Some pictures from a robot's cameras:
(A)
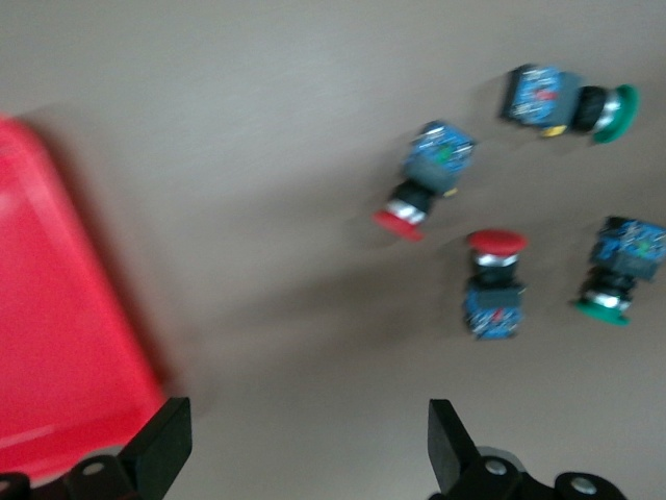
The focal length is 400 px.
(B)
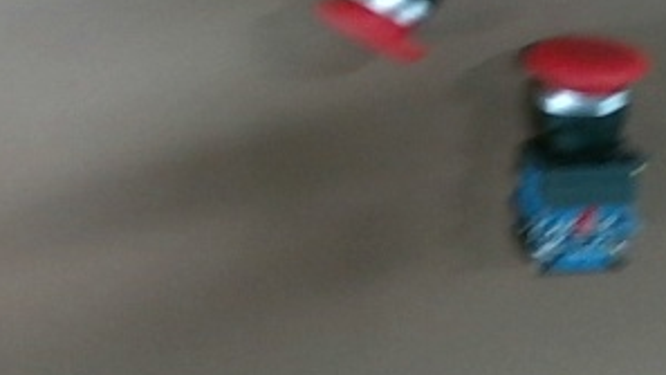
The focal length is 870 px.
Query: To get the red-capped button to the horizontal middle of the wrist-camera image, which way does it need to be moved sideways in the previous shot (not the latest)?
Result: left
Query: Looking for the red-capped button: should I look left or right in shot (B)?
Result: right
